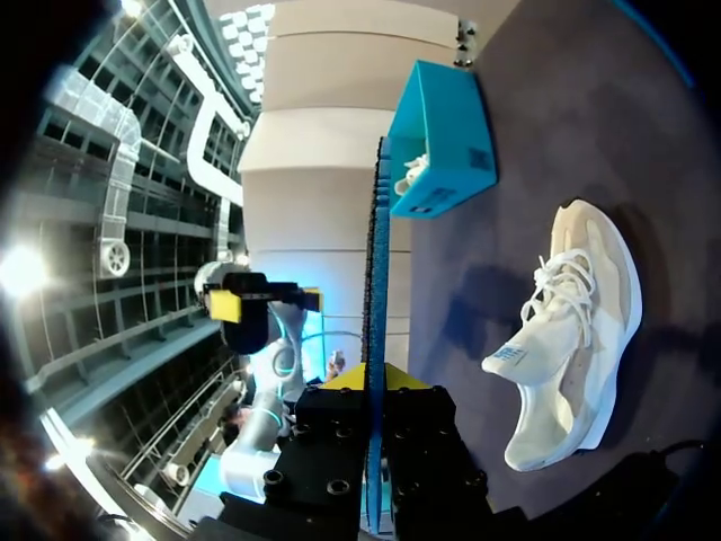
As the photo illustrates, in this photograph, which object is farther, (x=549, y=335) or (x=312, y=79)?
(x=312, y=79)

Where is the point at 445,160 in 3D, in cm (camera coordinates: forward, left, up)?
(35.7, -11.8, 19.9)

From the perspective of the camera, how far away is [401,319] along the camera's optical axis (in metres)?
2.151

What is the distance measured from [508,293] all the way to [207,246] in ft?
24.177

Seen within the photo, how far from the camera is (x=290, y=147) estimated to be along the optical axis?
1543 millimetres

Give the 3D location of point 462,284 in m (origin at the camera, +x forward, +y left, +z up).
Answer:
(0.532, -0.202, -0.017)

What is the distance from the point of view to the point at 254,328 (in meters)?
0.276

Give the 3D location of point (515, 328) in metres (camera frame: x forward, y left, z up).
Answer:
(0.339, -0.231, -0.085)

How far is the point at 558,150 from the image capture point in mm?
218

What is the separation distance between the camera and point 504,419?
32.5 cm

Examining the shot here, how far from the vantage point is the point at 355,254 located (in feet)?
6.598

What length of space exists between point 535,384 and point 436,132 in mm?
399

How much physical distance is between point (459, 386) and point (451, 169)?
1.586 ft

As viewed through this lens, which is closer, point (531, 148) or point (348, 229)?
point (531, 148)

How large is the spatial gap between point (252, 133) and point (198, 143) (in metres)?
4.194

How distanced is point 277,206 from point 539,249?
1.799 meters

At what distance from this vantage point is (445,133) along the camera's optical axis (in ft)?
1.161

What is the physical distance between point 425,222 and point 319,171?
1146 millimetres

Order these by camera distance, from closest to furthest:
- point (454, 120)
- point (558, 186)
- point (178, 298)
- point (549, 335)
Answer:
point (549, 335), point (558, 186), point (454, 120), point (178, 298)

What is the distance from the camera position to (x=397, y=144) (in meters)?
0.693

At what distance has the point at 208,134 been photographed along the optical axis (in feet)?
13.588

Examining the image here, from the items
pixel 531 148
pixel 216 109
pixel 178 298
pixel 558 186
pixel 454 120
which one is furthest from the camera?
pixel 178 298
